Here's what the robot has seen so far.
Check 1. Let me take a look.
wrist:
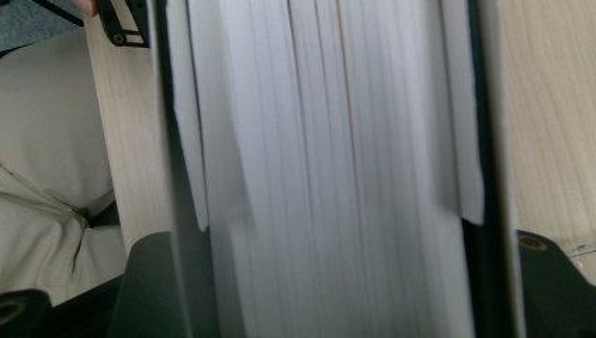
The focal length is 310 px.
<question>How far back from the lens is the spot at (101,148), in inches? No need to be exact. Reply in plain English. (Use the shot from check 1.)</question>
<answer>Maybe 14 inches.</answer>
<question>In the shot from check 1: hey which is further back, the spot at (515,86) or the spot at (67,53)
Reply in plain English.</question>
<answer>The spot at (67,53) is deeper.</answer>
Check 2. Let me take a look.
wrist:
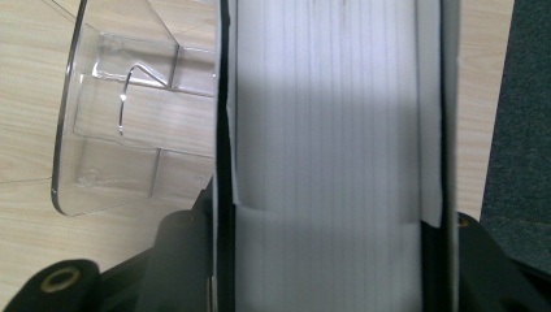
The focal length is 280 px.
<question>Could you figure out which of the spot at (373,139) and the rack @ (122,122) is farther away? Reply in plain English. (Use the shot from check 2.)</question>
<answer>I'd go with the rack @ (122,122).</answer>
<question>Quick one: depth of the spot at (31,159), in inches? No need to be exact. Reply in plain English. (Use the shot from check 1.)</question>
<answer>I'd say 13 inches.</answer>
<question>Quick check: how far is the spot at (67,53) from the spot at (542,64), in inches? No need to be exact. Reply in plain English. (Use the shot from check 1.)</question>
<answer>Just about 18 inches.</answer>
